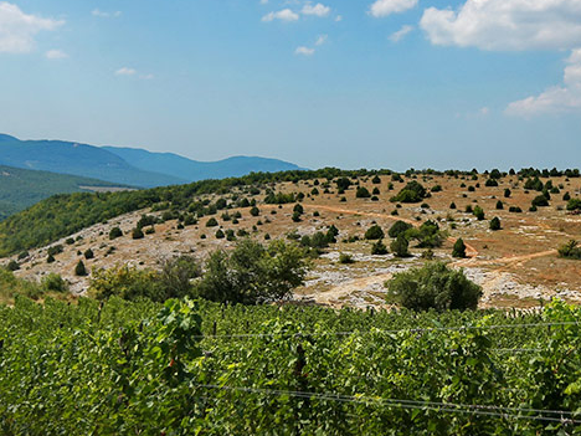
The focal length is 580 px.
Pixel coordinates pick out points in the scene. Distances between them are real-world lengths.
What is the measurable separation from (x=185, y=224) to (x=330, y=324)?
47.5m

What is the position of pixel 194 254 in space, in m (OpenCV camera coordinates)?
(-8.55, 3.35, 53.32)

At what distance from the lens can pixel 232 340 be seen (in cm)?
1116

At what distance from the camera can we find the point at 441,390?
6217mm

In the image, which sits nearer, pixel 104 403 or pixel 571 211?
pixel 104 403

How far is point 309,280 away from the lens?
4305 centimetres

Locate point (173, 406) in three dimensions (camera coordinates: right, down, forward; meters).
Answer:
(-1.17, 1.92, 5.91)

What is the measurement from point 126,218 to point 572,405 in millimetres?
78222

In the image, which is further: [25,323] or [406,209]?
[406,209]

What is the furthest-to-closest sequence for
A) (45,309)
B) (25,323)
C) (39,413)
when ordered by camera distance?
(45,309)
(25,323)
(39,413)

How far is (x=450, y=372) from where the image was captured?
20.7 ft

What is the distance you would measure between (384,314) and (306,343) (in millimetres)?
18783

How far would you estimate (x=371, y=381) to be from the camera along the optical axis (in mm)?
7768

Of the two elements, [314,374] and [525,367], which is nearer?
[525,367]

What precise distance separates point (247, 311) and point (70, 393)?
19293 mm

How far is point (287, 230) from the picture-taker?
5742 centimetres

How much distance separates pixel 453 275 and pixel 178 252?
28.6 m

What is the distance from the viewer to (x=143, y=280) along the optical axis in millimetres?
43515

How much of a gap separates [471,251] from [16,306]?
31.6 m

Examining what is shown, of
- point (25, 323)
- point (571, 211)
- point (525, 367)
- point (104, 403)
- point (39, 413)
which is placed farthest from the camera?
point (571, 211)

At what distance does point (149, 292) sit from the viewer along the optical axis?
137 ft

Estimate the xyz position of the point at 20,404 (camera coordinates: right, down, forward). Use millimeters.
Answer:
(-4556, 3185, 10170)

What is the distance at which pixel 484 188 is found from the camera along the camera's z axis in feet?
236
